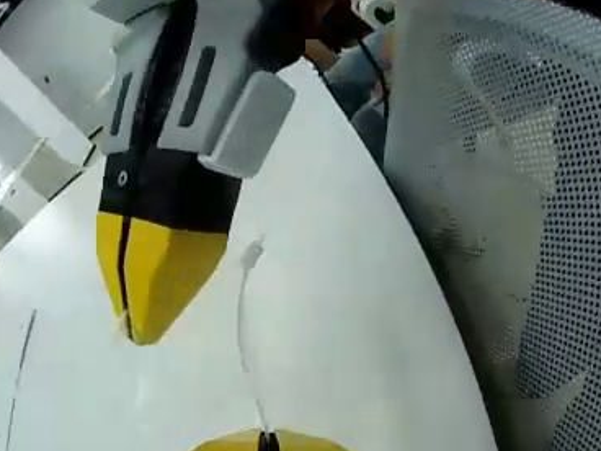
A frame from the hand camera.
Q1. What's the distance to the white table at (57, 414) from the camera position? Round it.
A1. Estimated at 29 cm.

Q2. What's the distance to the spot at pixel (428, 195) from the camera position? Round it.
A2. Estimated at 26 cm.

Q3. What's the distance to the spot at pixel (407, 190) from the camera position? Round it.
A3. Estimated at 29 cm.

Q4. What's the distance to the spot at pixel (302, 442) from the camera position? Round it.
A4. Estimated at 9 cm.

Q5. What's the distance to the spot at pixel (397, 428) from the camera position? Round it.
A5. Estimated at 17 cm.

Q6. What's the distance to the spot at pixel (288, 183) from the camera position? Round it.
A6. Estimated at 35 cm.

